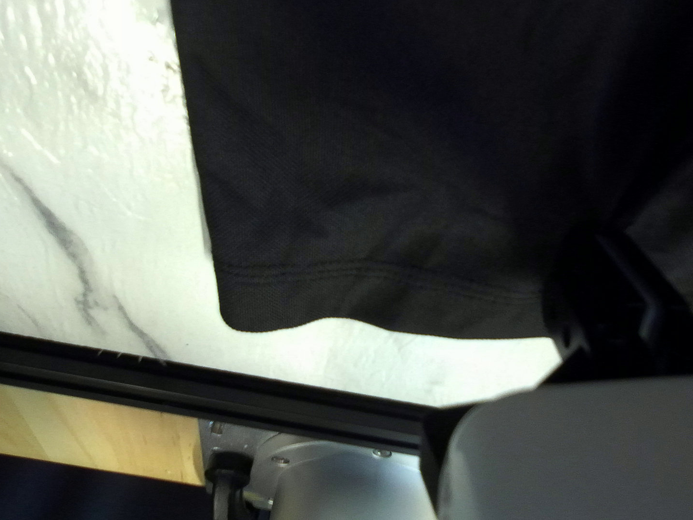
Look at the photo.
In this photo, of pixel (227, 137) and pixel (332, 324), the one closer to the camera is pixel (227, 137).
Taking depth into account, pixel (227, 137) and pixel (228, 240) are 3 cm apart.
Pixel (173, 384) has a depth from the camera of 23 cm.
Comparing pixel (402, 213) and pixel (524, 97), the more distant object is pixel (402, 213).
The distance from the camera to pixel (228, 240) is 16 cm.
